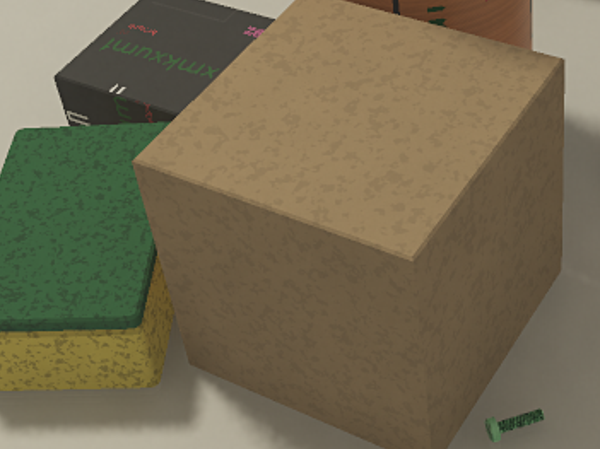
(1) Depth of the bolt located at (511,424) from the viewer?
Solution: 40.7 centimeters.
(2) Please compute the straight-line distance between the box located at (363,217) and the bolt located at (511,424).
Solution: 9.7 centimeters.
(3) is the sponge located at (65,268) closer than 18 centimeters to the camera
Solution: No.
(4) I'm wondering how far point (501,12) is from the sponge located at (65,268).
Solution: 16.9 centimeters.
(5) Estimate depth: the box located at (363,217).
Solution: 35.3 centimeters.
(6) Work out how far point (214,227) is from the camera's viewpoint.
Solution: 38.2 centimeters.
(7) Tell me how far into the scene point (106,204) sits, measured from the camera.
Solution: 45.7 centimeters.
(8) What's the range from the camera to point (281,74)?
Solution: 40.3 centimeters.
